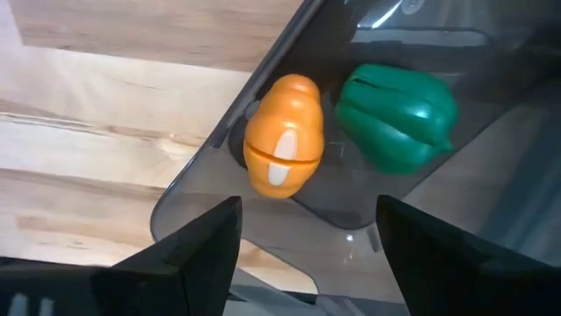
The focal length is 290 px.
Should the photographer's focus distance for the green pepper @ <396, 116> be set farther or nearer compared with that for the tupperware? Nearer
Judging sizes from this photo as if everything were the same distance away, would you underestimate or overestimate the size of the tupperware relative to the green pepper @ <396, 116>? Underestimate
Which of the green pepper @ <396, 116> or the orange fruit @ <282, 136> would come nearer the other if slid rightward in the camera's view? The orange fruit
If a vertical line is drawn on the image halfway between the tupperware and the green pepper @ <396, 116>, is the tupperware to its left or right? Left
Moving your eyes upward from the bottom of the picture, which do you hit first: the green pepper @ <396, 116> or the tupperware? The tupperware
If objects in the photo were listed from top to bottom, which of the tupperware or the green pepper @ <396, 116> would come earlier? The green pepper
